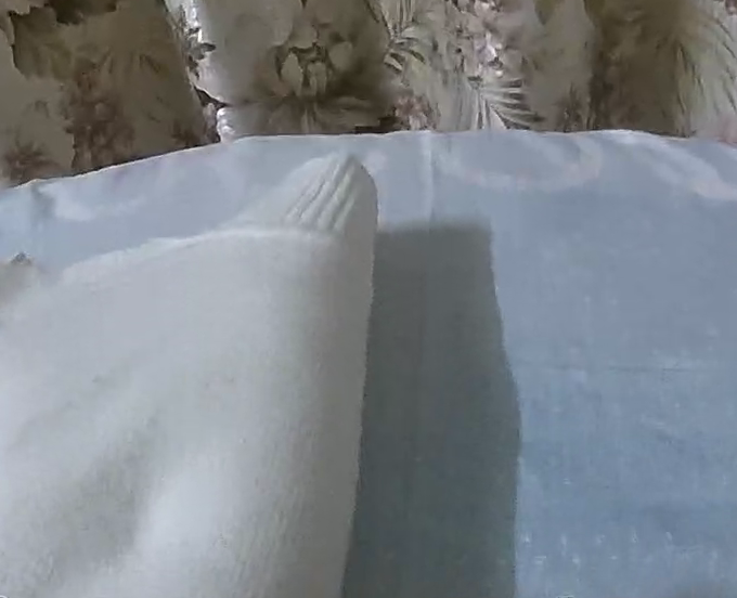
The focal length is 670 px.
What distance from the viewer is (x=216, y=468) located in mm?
126

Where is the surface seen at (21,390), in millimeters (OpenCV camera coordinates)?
(-86, 21, 150)

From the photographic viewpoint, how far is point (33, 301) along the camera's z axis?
18.1cm

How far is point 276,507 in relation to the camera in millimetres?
120

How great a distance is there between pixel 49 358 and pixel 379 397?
0.310 feet

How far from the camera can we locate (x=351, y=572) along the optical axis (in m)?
0.150

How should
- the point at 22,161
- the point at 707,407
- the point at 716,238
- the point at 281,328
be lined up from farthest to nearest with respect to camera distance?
the point at 22,161 > the point at 716,238 > the point at 707,407 > the point at 281,328

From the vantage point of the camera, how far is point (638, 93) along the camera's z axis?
51.2cm

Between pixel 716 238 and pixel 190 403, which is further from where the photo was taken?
pixel 716 238

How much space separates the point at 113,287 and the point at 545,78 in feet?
1.158

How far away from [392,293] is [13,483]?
0.468ft

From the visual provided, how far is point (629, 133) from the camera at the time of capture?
0.319m

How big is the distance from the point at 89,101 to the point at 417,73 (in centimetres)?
28.9

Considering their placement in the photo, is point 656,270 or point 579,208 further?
point 579,208

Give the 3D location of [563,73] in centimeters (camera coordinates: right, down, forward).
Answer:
(13.7, -16.0, 43.6)

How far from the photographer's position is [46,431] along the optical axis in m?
0.138

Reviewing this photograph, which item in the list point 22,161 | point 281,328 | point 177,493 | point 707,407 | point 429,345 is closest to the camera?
point 177,493

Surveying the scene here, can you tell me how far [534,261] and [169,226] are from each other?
0.515 feet

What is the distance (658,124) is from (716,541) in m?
0.466

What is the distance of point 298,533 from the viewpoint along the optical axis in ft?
0.389

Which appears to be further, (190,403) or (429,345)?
(429,345)

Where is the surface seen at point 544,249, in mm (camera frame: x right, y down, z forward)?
(65, -20, 241)

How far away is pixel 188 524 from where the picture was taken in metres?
0.116
